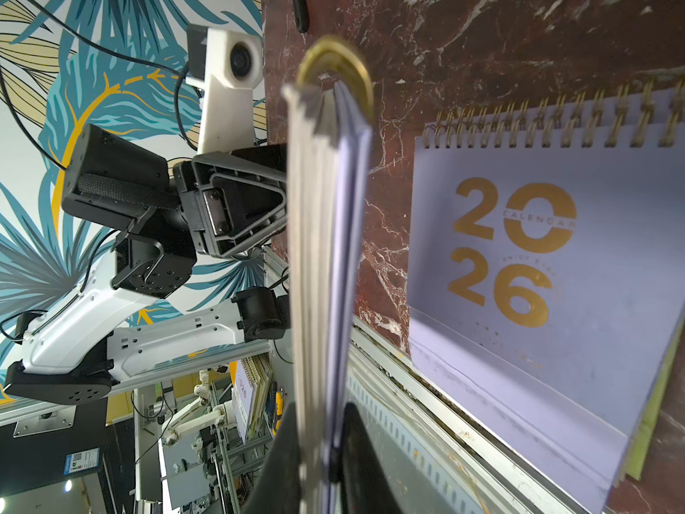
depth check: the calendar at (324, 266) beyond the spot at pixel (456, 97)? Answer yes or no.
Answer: No
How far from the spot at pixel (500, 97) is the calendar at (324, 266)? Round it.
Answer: 0.25 metres
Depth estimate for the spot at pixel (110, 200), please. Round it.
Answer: 0.21 metres
